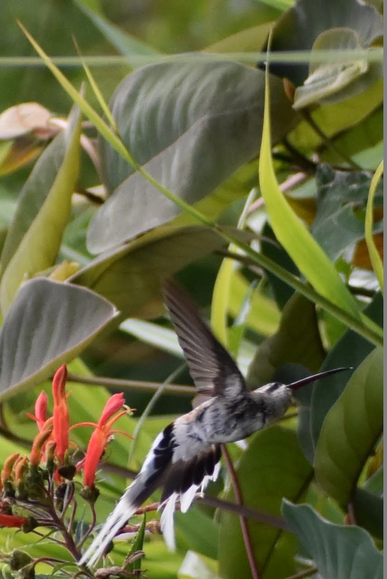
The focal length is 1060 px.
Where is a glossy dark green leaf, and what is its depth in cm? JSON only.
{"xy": [180, 139], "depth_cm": 54.0}
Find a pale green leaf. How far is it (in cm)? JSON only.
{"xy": [299, 231], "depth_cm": 44.6}
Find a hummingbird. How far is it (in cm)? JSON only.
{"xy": [195, 428], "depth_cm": 48.7}
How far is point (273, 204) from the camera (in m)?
0.448
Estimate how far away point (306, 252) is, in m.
0.447
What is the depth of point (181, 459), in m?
0.477
